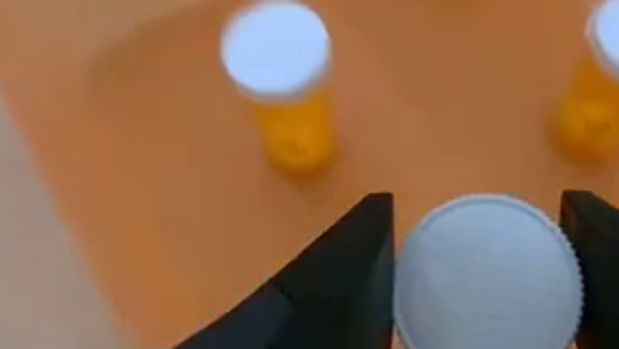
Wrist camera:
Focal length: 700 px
Distance of the medicine bottle located at column 488, row 295 from the lens? Measure in inches. Answer: 3.5
For this image, is the point at column 247, row 204 less than 4.7 inches away from the camera? Reply YES or NO. Answer: NO
Depth of the point at column 481, row 44 from the viewer? Measure in inches. Answer: 9.2
am i right that the point at column 527, row 289 is further from camera than the point at column 22, row 337
Reply YES or NO. Answer: NO
